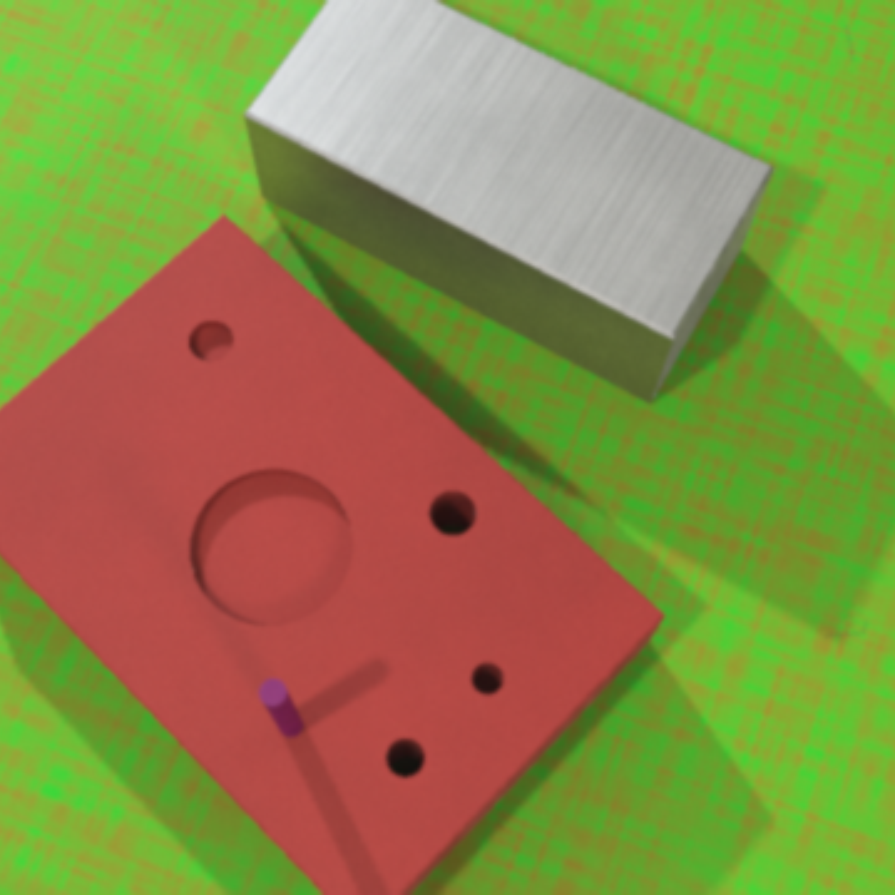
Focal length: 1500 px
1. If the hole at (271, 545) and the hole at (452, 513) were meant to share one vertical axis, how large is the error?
3.6 cm
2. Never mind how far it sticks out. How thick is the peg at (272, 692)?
0.5 cm
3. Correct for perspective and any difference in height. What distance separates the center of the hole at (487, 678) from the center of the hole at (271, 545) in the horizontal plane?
5.0 cm
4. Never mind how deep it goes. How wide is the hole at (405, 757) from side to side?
0.7 cm
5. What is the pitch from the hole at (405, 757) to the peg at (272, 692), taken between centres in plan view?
2.2 cm
